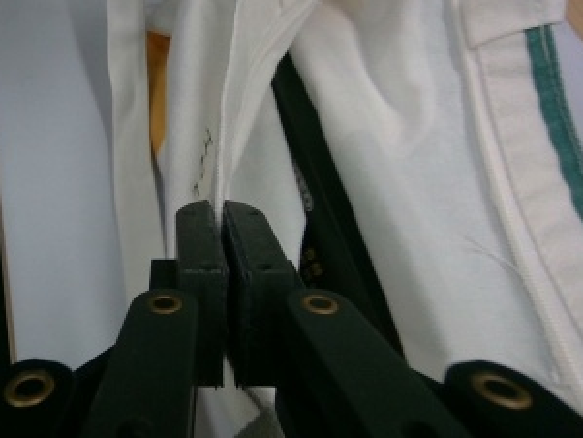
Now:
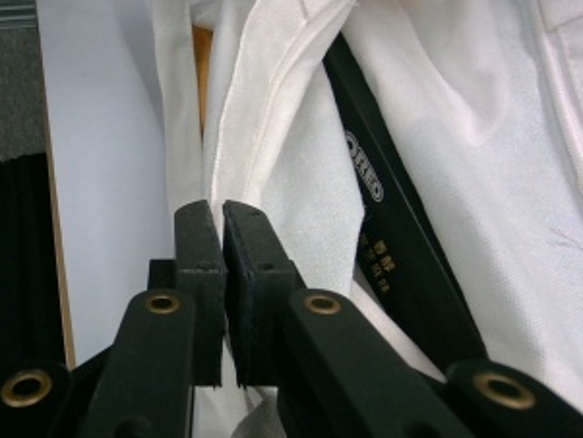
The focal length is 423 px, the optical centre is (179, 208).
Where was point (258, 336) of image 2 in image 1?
on the gripper
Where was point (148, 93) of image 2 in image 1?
[94, 98]
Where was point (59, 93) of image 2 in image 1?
[3, 97]
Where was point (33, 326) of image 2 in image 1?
out of view
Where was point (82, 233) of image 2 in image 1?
[25, 240]
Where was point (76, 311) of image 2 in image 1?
[18, 317]
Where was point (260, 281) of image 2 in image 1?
on the gripper
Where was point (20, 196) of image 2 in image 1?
out of view
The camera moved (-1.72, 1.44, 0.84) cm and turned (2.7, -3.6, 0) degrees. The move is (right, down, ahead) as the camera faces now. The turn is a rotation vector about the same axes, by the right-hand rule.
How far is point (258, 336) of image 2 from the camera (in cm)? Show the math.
Same point in image 1: it moves with the camera, so can't triangulate
Depth by eye: about 7.9 cm
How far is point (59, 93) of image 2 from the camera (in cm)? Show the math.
Same point in image 1: (3, 97)
Lens distortion: small
Without the rotation = (3, 97) rotated by (-2.7, 3.6, 0) degrees = (35, 120)
Shift in y = 120 - 93 = 27 px
Pixels from centre = 120 - 208 = -88 px
Depth = (focal length * move down - pixels from centre * move ahead) / shift = (423 * 1.44 - (-88) * 0.84) / 27 = (609.12 - (-73.92)) / 27 = 683.04 / 27 = 25.3 cm
